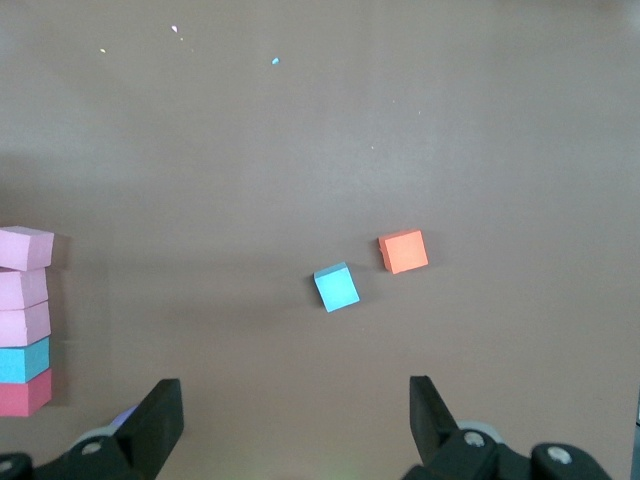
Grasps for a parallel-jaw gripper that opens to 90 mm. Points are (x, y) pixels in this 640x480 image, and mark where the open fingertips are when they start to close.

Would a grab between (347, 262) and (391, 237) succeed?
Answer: No

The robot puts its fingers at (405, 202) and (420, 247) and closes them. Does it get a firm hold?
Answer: No

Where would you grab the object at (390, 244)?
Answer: [[378, 256], [424, 243]]

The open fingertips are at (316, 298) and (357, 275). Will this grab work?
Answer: Yes

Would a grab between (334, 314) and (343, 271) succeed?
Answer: No

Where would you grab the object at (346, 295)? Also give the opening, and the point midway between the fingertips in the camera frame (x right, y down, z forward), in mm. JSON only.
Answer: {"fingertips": [[315, 293], [356, 277]], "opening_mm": 77, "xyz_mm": [24, 76, 675]}

